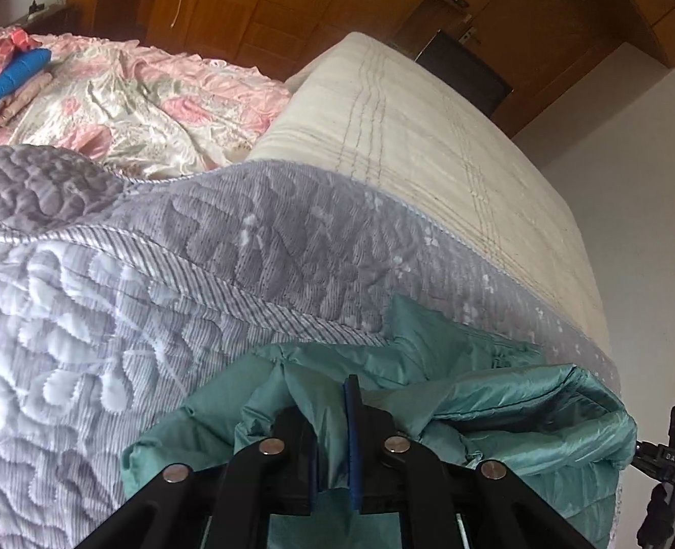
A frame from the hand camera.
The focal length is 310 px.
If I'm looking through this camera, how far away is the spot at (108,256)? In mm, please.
Depth: 120 mm.
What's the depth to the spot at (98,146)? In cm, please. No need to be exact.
50 cm or so.
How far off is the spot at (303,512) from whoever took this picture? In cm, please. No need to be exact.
It's 6 cm away.
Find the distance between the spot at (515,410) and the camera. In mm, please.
I'd estimate 150 mm.
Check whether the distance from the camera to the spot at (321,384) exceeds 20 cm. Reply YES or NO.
NO
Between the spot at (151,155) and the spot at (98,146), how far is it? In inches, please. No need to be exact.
Straight line: 6 in.
